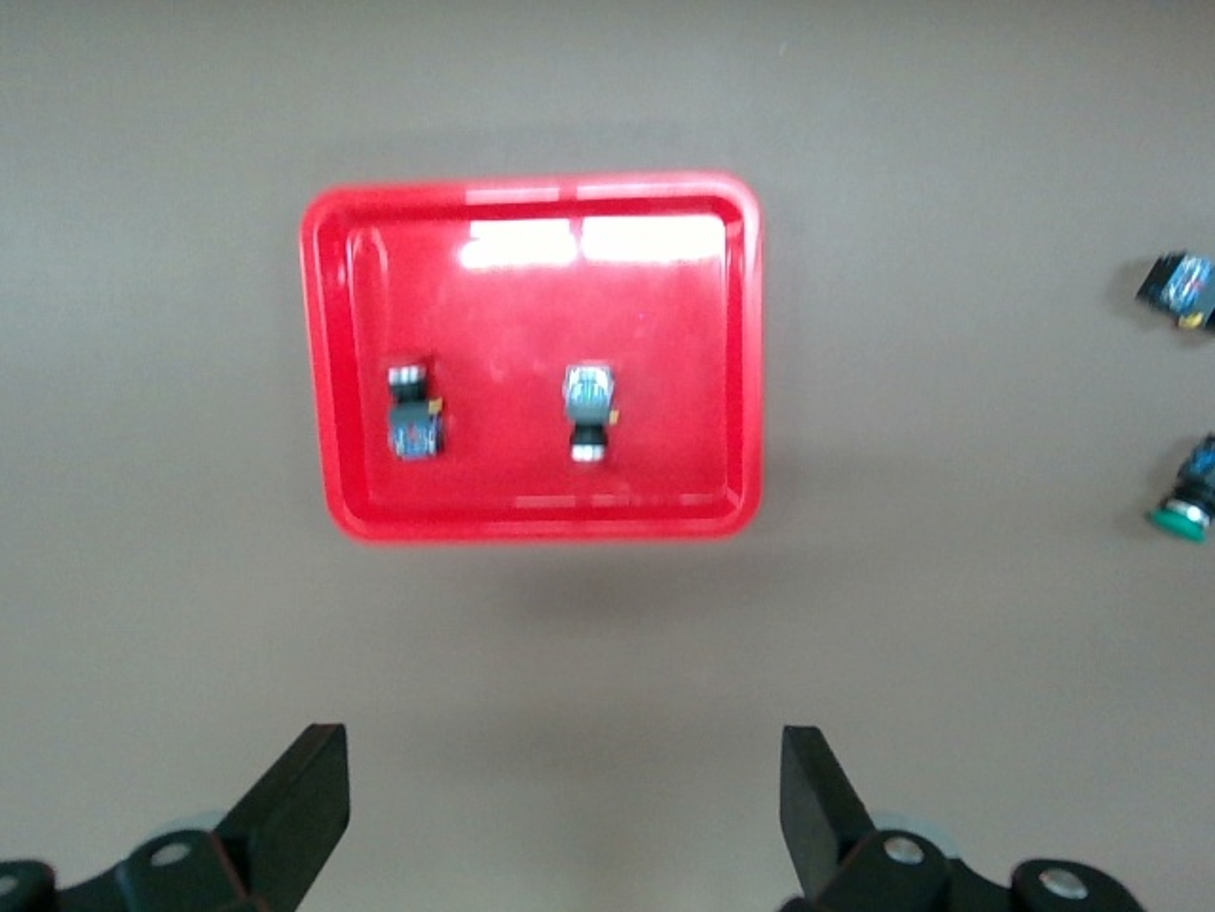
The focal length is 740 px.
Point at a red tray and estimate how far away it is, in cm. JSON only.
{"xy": [507, 280], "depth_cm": 55.6}
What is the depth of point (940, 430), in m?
0.565
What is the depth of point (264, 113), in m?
0.538
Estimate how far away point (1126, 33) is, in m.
0.505
